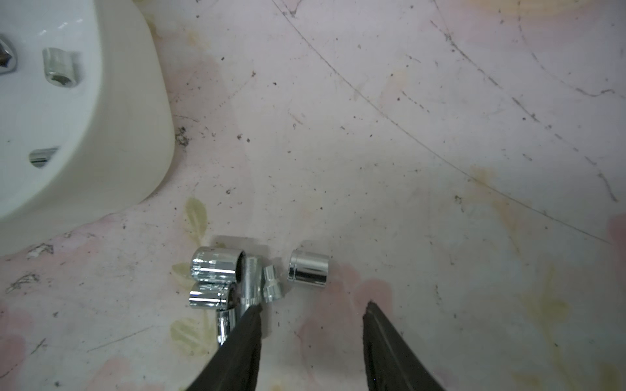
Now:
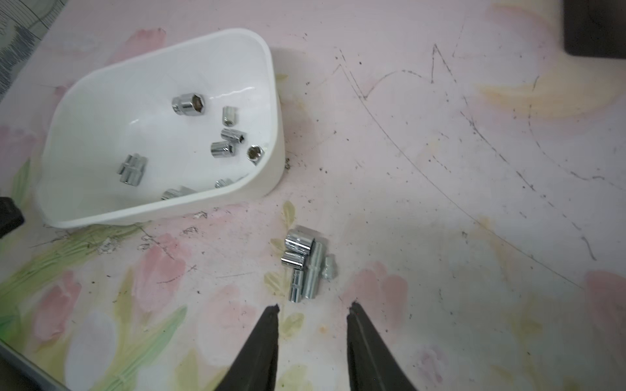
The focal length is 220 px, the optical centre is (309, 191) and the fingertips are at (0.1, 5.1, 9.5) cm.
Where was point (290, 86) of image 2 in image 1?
[170, 8]
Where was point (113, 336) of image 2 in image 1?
out of view
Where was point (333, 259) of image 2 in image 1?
[278, 275]
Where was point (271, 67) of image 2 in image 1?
out of view
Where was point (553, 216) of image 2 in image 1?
[563, 152]
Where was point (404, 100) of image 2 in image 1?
[351, 12]
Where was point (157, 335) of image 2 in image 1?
out of view
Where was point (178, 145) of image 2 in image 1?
out of view
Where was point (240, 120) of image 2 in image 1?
[86, 73]
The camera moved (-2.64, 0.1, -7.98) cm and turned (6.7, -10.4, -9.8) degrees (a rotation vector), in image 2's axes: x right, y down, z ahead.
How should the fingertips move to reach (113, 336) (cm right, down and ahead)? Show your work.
In image 1: out of view, so can't triangulate
Depth ≈ 22.4 cm
Right of the camera ≈ -20.1 cm
Down from the camera ≈ 13.9 cm
From the fingertips = (right, down, depth) - fingertips = (-20.1, 13.9, 22.4) - (0.1, 5.1, 9.5) = (-20.2, 8.8, 12.9) cm
Between the fingers? no
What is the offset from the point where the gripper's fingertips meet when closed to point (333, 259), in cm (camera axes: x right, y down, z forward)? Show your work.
In image 1: (278, 275)
Lens distortion: small
Without the rotation = (278, 275) rotated by (-6.7, 10.4, 9.8) degrees = (301, 301)
Shift in y = 301 - 259 = 42 px
Pixels from centre = 301 - 191 = 110 px
Depth = (focal length · move down - pixels from centre · move ahead) / shift = (220 · 0.1 - 110 · (-7.98)) / 42 = (22 - (-877.8)) / 42 = 899.8 / 42 = 21.4 cm
Right of the camera ≈ 2.3 cm
Down from the camera ≈ 6.1 cm
From the fingertips = (right, down, depth) - fingertips = (2.3, 6.1, 21.4) - (0.1, 5.1, 9.5) = (2.2, 1.0, 11.9) cm
Between the fingers? no
